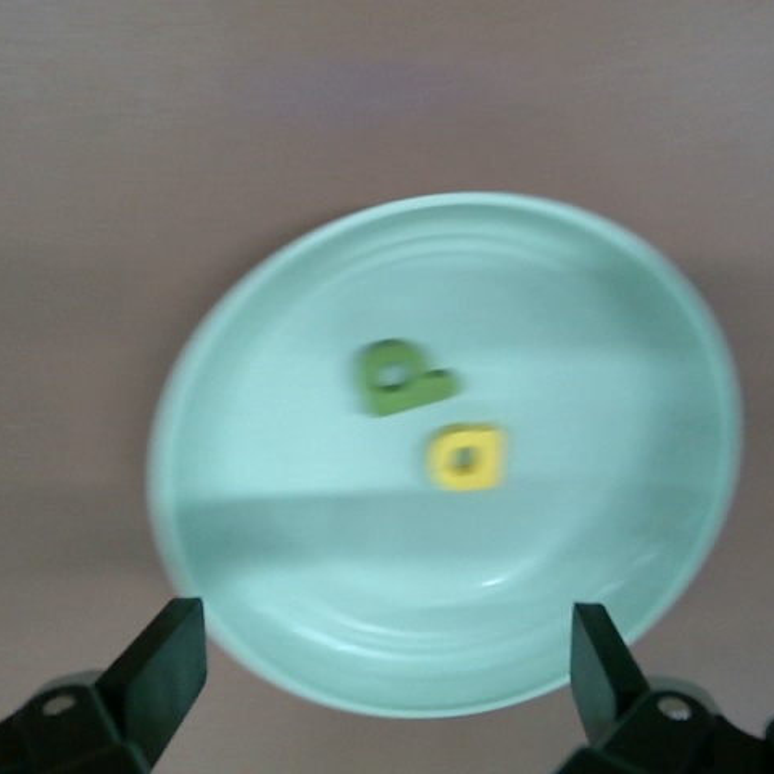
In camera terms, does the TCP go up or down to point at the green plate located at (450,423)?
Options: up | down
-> up
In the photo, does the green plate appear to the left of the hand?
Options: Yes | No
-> No
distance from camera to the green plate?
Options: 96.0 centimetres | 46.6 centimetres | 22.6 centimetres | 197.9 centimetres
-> 22.6 centimetres
